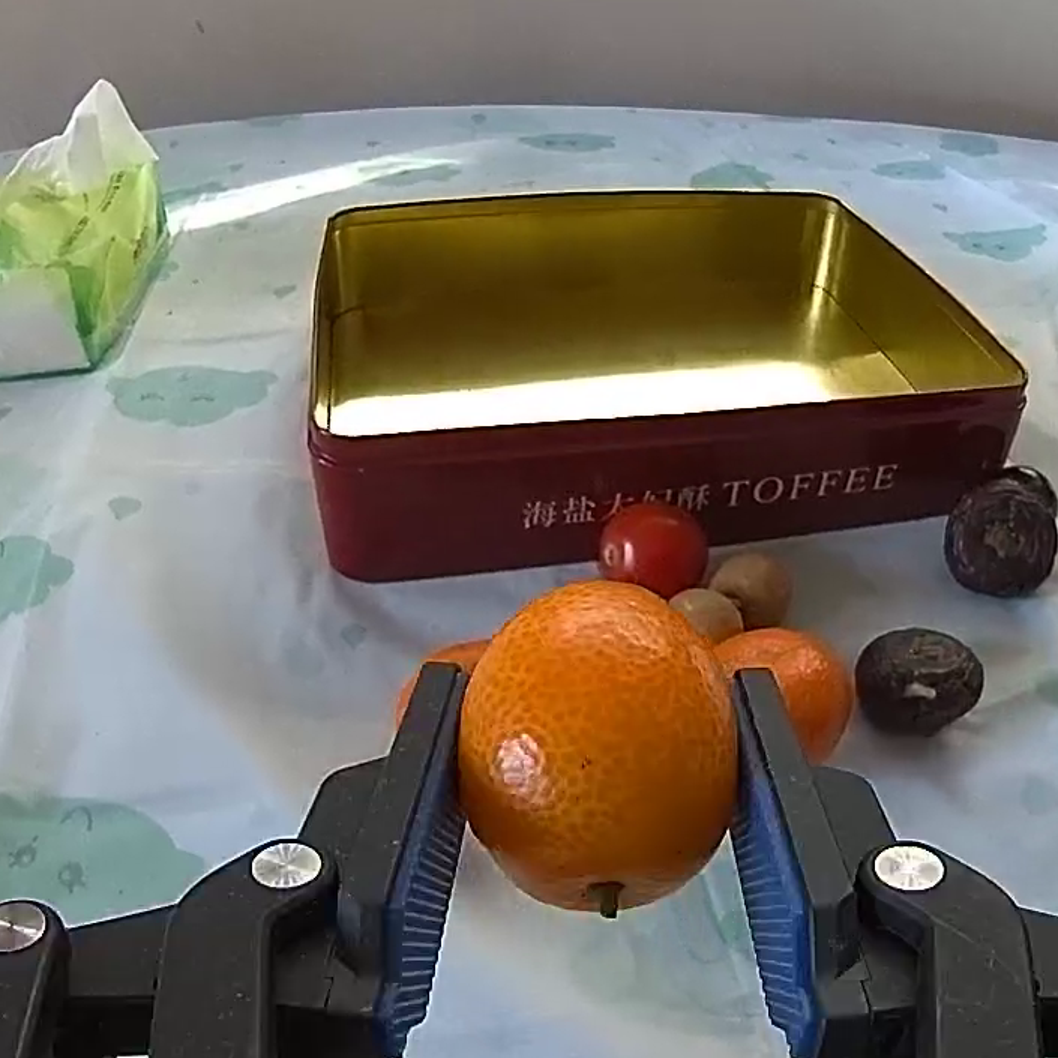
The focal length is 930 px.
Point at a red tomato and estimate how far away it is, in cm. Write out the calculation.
Location: (650, 548)
Endpoints: (604, 529), (706, 564)
Size in pixels = √((706 - 604)² + (564 - 529)²) = 108 px
Real size ≈ 3.0 cm
Depth = focal length · real size / size in pixels = 930 · 3.0 / 108 = 25.8 cm
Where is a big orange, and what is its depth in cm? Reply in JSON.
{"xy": [601, 745], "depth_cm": 9.5}
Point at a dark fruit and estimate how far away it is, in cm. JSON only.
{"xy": [917, 677], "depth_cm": 22.3}
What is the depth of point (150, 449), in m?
0.31
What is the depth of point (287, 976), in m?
0.07
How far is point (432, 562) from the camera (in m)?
0.27
